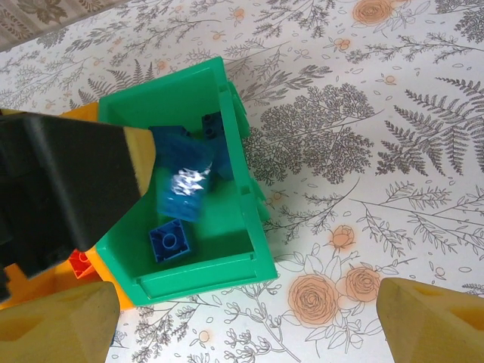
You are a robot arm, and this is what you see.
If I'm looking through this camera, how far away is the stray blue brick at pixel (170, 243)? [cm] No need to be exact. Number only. 26
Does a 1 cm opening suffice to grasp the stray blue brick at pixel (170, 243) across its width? No
